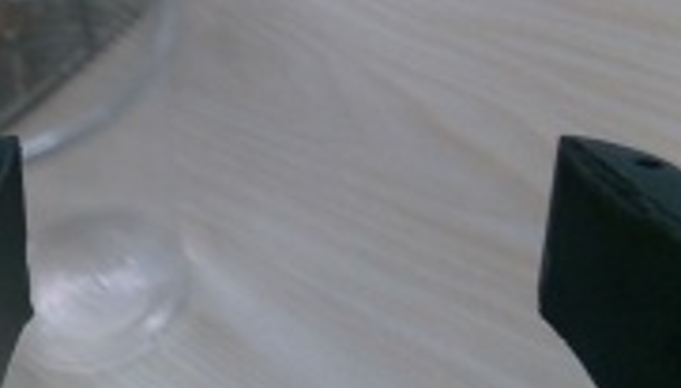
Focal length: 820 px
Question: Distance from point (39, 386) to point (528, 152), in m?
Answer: Approximately 0.145 m.

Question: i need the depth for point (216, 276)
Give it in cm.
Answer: Its depth is about 21.4 cm.

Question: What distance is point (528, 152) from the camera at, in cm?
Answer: I'd estimate 23.9 cm.

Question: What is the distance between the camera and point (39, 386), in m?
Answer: Around 0.194 m.

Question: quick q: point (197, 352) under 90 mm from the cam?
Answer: No

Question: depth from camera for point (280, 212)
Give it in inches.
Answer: The camera is 8.9 in from point (280, 212).

